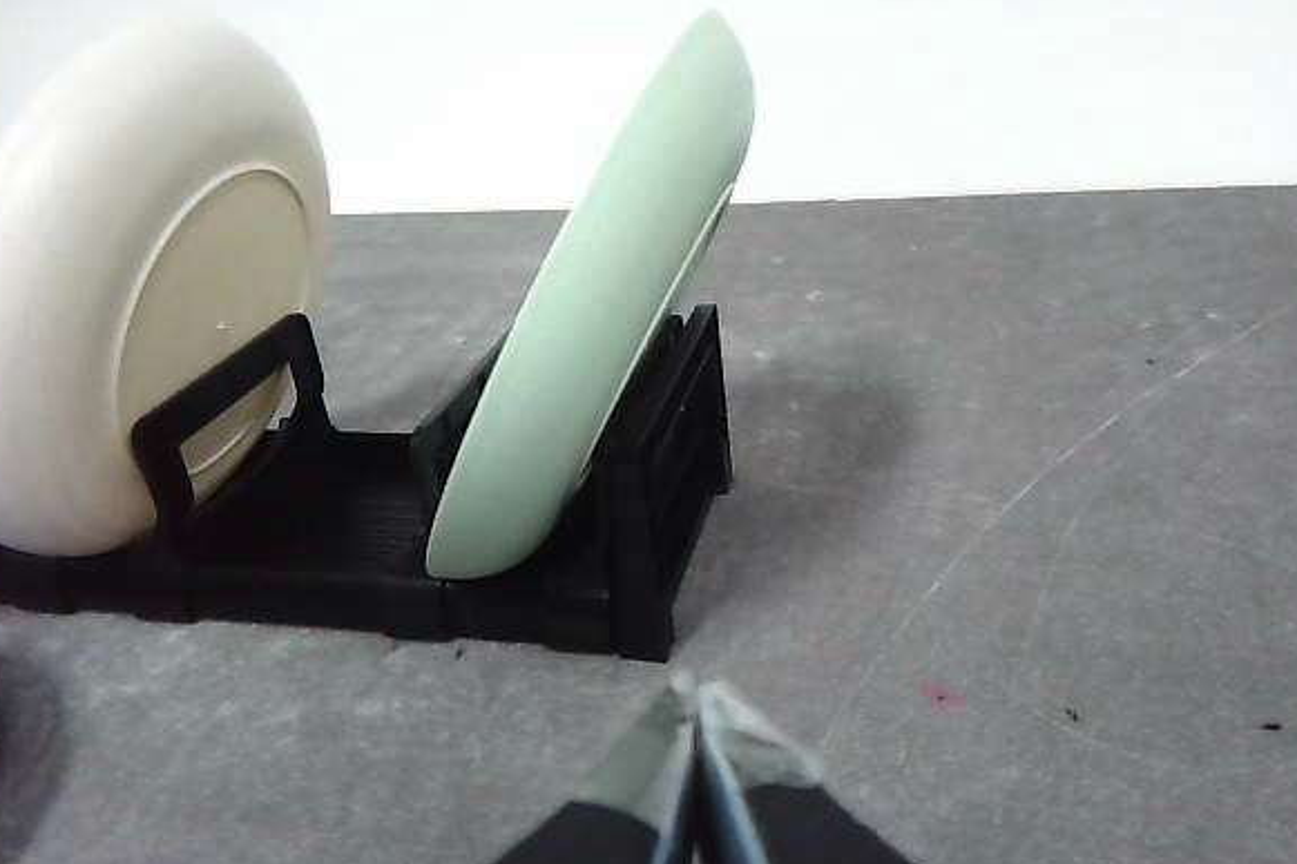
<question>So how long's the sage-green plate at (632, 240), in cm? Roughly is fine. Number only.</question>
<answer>17</answer>
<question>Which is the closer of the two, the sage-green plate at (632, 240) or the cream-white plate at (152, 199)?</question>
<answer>sage-green plate</answer>
